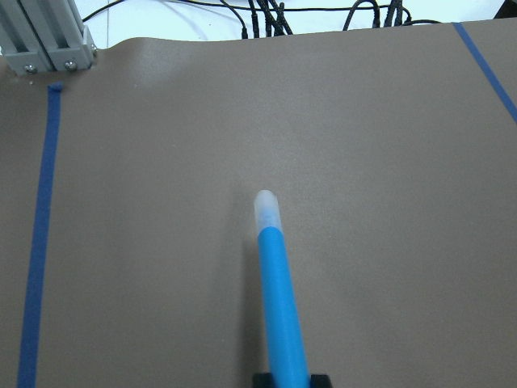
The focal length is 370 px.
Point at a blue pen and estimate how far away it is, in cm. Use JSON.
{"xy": [287, 364], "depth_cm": 15.6}
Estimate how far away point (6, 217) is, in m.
0.263
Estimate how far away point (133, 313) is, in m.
0.234
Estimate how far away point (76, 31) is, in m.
0.303
